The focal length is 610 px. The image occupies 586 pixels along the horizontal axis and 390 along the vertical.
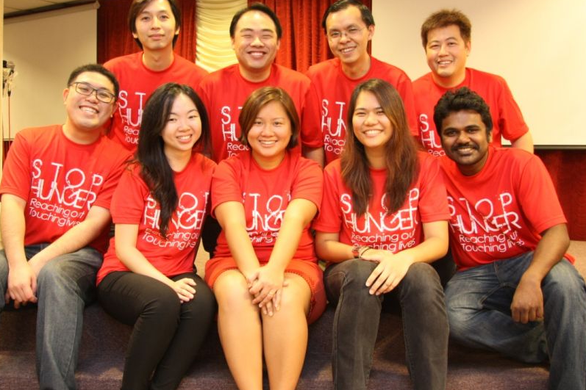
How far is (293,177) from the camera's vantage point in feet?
7.20

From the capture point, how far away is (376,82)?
2.12m

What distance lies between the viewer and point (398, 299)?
2.01 metres

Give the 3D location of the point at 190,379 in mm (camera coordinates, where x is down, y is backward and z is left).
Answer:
(615, -2053, 341)

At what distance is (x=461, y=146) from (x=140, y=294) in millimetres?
1186

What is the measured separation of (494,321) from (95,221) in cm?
144

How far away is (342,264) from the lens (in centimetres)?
205

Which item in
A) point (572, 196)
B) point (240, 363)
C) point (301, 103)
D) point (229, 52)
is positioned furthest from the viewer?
point (229, 52)

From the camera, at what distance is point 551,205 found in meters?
2.09

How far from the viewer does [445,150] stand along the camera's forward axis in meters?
2.19

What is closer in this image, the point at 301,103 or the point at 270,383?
the point at 270,383

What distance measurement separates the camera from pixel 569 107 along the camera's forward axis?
4.78 metres

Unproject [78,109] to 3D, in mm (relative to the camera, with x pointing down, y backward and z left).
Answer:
(-322, -2259, 804)

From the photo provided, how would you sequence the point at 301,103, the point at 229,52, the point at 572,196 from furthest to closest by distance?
the point at 229,52
the point at 572,196
the point at 301,103

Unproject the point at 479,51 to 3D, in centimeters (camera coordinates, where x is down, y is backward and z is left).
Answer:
(-119, -506, -154)

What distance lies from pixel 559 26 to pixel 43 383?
4.41 m

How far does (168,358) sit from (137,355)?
0.12 metres

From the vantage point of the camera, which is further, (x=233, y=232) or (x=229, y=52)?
(x=229, y=52)

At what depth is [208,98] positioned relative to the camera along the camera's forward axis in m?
2.55

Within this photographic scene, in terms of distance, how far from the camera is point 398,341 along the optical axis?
231 cm

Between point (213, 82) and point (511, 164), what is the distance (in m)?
1.22

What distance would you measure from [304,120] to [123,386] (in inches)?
49.5

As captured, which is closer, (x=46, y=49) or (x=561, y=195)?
(x=561, y=195)
